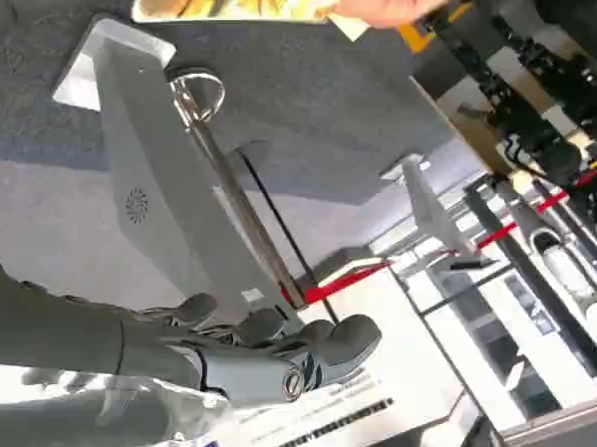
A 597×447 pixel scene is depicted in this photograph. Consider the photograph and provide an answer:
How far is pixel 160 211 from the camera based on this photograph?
1.024m

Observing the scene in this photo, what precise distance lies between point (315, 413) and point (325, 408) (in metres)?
0.134

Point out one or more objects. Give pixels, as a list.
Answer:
- white printed label [330,420]

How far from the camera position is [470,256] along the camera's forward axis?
10.829 ft

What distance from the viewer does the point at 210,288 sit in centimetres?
96.1

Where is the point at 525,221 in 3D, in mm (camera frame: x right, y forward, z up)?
(831, 1685, 7)

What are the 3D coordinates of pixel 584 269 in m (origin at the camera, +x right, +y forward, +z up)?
(0.985, 1.602, -0.160)

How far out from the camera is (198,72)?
1465mm

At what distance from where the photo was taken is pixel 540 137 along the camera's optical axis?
1641mm

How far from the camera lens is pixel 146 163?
1048mm

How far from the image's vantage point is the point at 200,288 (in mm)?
973

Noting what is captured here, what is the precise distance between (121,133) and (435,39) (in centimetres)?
174.6

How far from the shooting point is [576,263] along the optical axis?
1603mm
